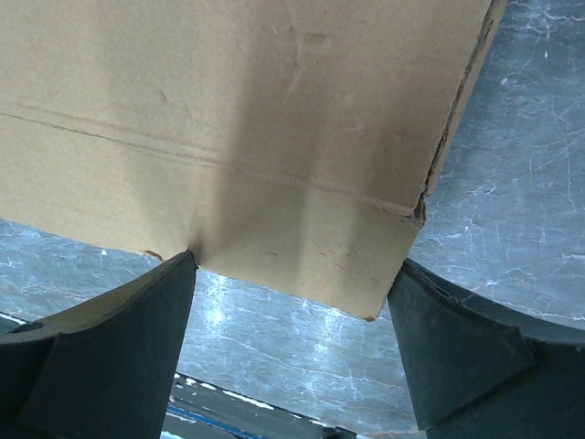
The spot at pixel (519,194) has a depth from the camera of 169 mm.
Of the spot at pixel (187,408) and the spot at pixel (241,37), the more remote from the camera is the spot at pixel (187,408).
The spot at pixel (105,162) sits 136 mm from the camera.
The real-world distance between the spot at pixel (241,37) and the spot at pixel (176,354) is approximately 106 mm.
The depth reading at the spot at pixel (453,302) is 92 mm.
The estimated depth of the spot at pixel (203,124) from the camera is 118 mm.
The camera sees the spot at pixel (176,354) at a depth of 126 mm.
